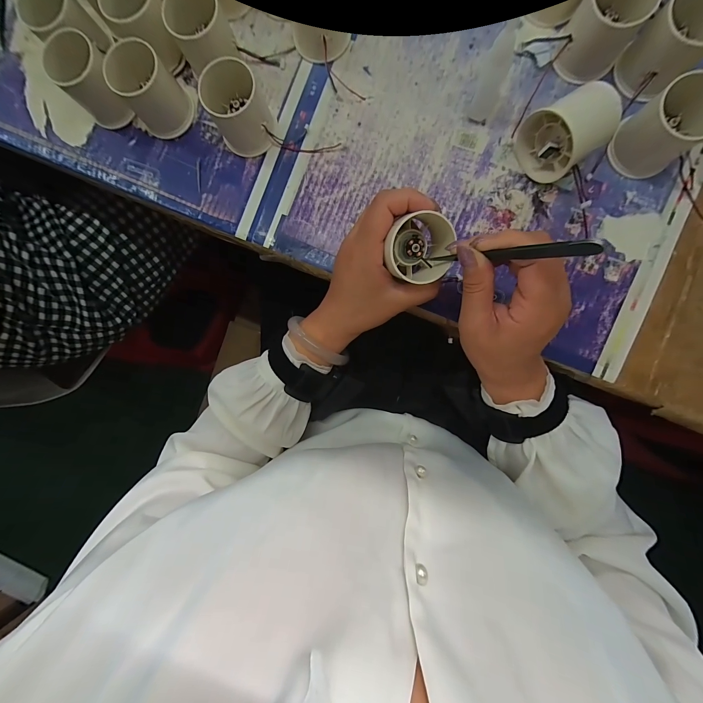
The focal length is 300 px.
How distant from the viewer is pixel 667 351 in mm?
272

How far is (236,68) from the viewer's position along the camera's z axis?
27.5 cm

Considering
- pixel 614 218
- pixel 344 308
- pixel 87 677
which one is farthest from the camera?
pixel 614 218

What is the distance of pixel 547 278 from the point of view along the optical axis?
0.172 metres

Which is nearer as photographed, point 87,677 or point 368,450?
point 87,677

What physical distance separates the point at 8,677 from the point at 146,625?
0.046m

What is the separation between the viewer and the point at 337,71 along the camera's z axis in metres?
0.292

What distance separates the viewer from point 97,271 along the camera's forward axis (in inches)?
19.01

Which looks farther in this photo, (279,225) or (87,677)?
(279,225)

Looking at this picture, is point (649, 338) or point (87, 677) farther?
point (649, 338)

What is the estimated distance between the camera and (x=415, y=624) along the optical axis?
0.489 feet

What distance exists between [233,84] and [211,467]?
35.8cm

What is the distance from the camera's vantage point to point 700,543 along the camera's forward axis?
39.70 inches

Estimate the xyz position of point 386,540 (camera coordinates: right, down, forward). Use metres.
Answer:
(0.022, 0.121, 0.190)

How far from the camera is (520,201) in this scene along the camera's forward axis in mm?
283

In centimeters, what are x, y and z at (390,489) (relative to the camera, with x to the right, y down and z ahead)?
(2.9, 10.1, 21.9)

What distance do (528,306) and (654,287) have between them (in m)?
0.196

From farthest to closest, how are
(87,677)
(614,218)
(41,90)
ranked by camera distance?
(41,90)
(614,218)
(87,677)

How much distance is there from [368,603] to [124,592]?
12.5 cm

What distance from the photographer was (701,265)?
0.270 m

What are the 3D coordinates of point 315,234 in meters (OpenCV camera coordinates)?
(-0.036, -0.119, 0.302)

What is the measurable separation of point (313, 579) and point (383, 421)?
17.6 cm

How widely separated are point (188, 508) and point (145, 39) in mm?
399
